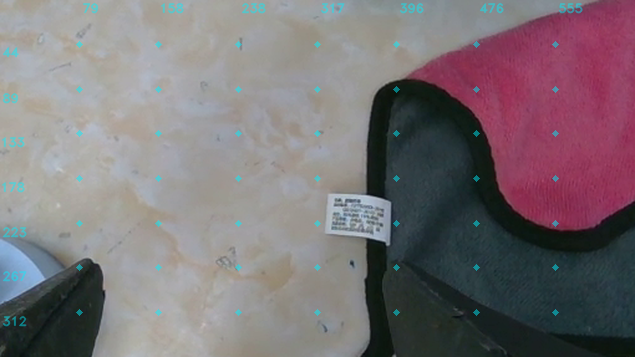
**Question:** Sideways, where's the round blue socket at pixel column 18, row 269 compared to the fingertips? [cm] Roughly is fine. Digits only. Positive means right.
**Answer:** -11

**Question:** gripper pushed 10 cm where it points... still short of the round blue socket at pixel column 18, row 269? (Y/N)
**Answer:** N.

